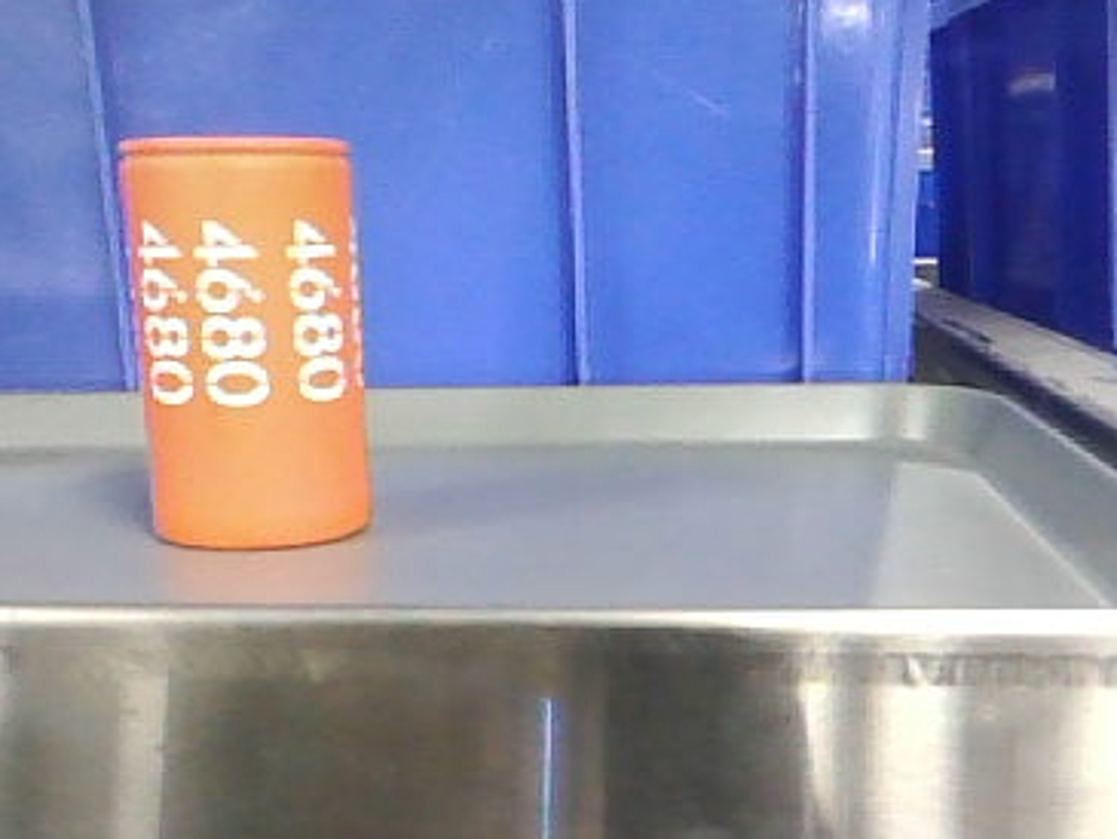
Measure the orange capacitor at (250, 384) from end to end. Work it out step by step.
Physical size: about 8.0 cm
Opposite edges: (234, 139), (261, 545)
Apparent size = sqrt((261 - 234)^2 + (545 - 139)^2) = 407 px
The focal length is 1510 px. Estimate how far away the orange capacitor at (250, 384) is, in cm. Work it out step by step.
Distance from the camera = focal length * physical size / apparent size = 1510 * 8.0 / 407 = 29.7 cm
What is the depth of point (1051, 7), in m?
0.611
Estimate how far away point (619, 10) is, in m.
0.424
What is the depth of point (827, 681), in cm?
19.8
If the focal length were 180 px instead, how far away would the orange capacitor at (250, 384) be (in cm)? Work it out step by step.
Distance from the camera = focal length * physical size / apparent size = 180 * 8.0 / 407 = 3.5 cm
